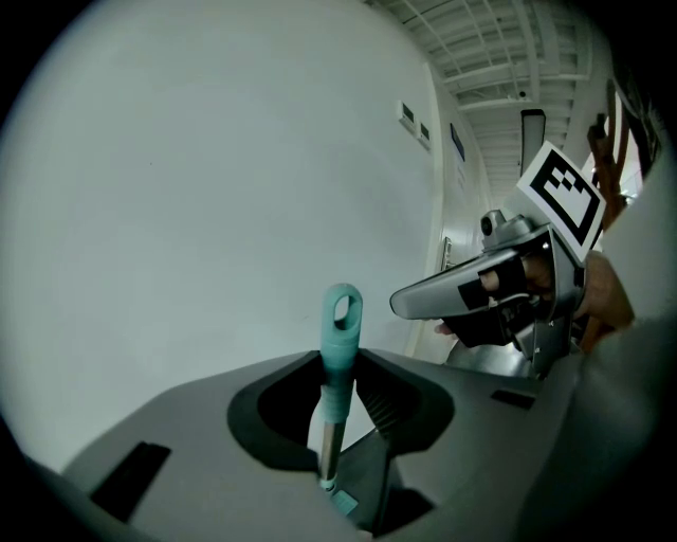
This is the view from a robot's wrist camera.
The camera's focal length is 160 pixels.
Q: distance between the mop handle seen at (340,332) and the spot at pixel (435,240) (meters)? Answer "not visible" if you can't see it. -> about 0.625 meters
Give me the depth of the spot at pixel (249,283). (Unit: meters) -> about 0.212 meters
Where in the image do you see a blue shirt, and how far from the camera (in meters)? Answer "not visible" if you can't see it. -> not visible
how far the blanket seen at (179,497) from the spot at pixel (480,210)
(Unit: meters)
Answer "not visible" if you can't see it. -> not visible
